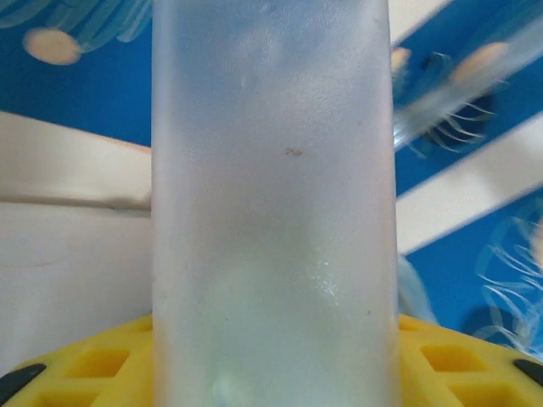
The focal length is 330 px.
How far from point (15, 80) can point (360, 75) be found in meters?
0.338

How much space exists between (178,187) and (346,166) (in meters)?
0.034

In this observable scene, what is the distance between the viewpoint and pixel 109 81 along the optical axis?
331 mm

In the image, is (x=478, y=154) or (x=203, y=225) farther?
(x=478, y=154)

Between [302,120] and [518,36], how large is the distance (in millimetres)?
744

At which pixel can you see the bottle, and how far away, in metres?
(271, 186), 0.065 metres

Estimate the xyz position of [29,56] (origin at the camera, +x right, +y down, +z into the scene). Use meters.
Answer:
(-0.203, -0.123, 0.276)

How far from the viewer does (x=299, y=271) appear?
0.063 meters

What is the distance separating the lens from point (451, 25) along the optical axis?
500 mm

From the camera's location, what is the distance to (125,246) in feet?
1.596

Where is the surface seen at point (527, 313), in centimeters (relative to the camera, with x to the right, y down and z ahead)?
(46.5, 20.1, 60.2)

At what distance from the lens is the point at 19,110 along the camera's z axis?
1.037ft

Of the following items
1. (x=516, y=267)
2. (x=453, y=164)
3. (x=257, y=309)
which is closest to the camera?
(x=257, y=309)

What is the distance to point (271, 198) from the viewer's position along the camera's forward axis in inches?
2.54

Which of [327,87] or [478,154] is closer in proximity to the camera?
[327,87]

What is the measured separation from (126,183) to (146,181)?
0.094 ft

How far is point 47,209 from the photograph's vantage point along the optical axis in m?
0.430

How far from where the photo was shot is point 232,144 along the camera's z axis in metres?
0.066
